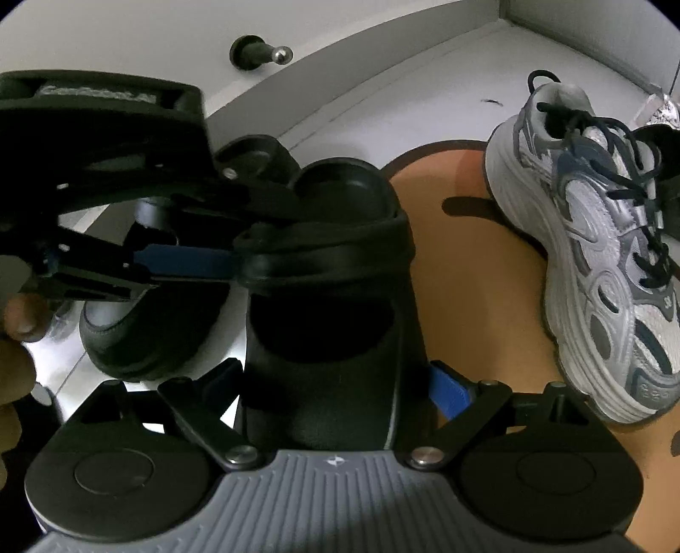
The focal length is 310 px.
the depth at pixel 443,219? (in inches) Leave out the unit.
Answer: 9.4
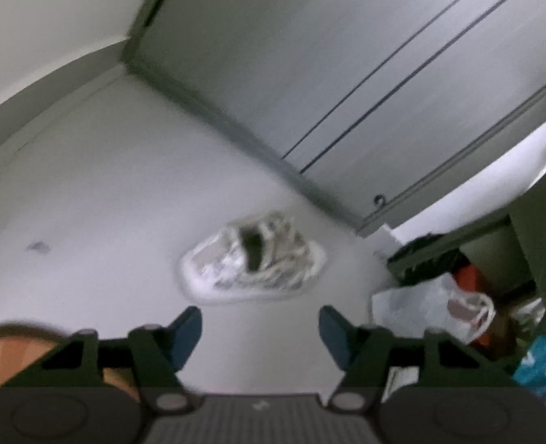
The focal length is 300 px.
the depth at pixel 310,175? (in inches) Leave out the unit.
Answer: 26.7
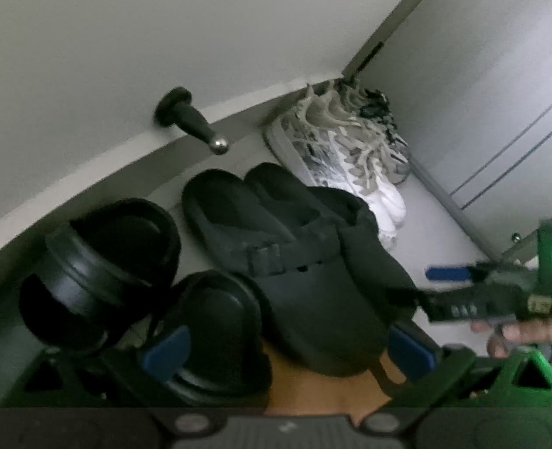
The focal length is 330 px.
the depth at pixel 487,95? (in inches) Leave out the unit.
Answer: 26.4
